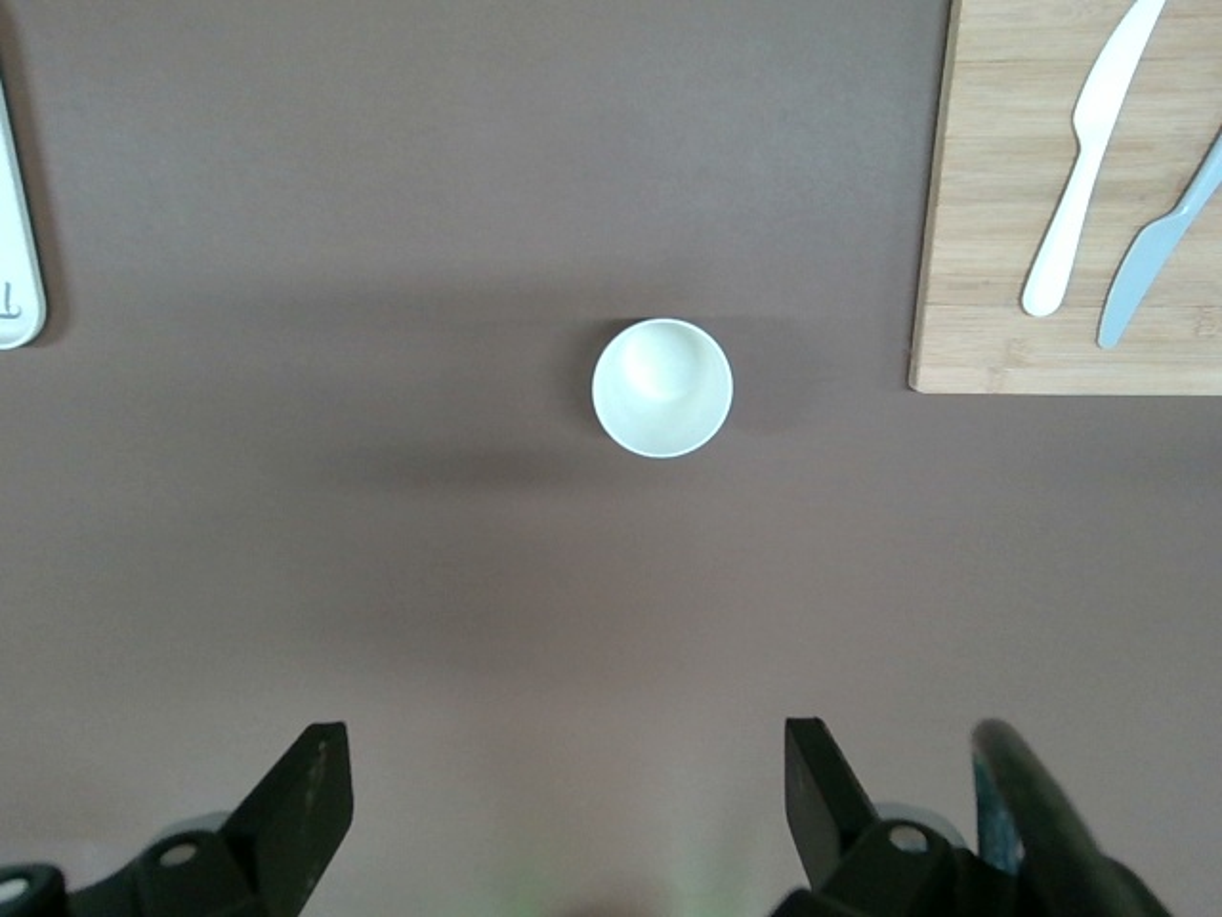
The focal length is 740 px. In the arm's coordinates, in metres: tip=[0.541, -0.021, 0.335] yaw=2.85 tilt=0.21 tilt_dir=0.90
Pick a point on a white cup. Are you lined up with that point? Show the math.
White cup: at (663, 381)
Where the gripper would land: (629, 415)
Error right in the image ≈ 0.021 m
Error up in the image ≈ 0.011 m
Image right, in the arm's axes = (cos(yaw), sin(yaw)) = (cos(2.85), sin(2.85)) = (-0.958, 0.287)
Image up, in the arm's axes = (-sin(yaw), cos(yaw)) = (-0.287, -0.958)
Move = error right × image right + error up × image up = 0.021 × (-0.958, 0.287) + 0.011 × (-0.287, -0.958) = (-0.023, -0.005) m
Target = tip + move = (0.541, -0.021) + (-0.023, -0.005) = (0.518, -0.026) m
Length of the move = √((-0.023)² + (-0.005)²) = 0.024 m
Lined up (within 0.02 m)? 0.024 ≥ 0.02, so no
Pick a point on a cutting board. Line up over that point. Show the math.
Cutting board: at (1020, 56)
Where the gripper would land: (629, 415)
Error right in the image ≈ 0.215 m
Error up in the image ≈ 0.193 m
Image right, in the arm's axes = (cos(yaw), sin(yaw)) = (cos(2.85), sin(2.85)) = (-0.958, 0.287)
Image up, in the arm's axes = (-sin(yaw), cos(yaw)) = (-0.287, -0.958)
Move = error right × image right + error up × image up = 0.215 × (-0.958, 0.287) + 0.193 × (-0.287, -0.958) = (-0.261, -0.123) m
Target = tip + move = (0.541, -0.021) + (-0.261, -0.123) = (0.280, -0.144) m
Length of the move = √((-0.261)² + (-0.123)²) = 0.289 m
Lined up already (within 0.02 m)? 0.289 ≥ 0.02, so no
